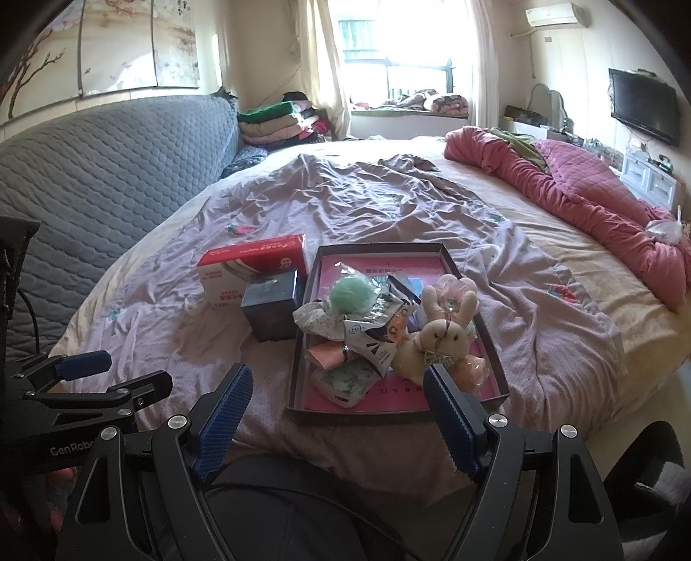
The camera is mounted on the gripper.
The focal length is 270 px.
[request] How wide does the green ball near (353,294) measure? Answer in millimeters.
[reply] 50 mm
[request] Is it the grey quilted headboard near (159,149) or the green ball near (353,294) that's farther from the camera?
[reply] the grey quilted headboard
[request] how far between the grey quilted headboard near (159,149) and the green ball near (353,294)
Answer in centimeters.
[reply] 112.5 cm
